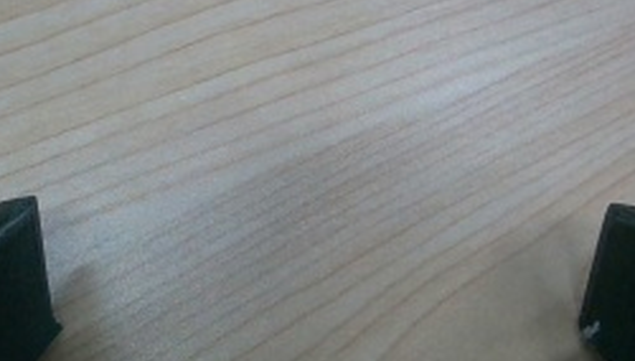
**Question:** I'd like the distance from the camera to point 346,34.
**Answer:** 14.4 cm.

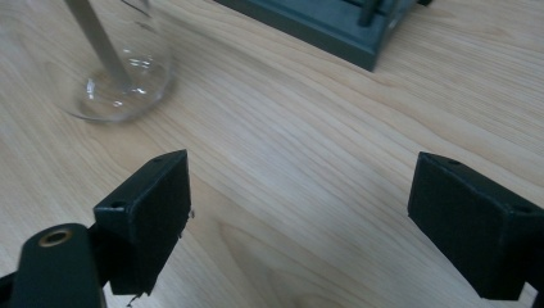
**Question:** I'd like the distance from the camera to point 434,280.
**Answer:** 11.4 cm.

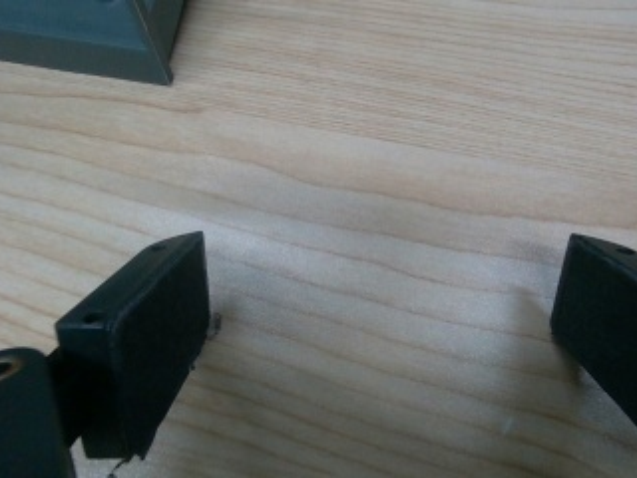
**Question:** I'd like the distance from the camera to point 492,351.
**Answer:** 9.6 cm.

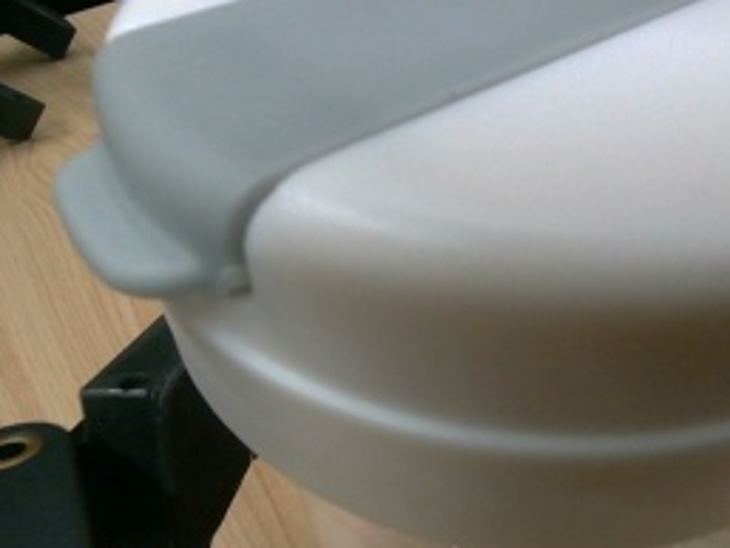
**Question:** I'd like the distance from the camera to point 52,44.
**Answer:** 39.1 cm.

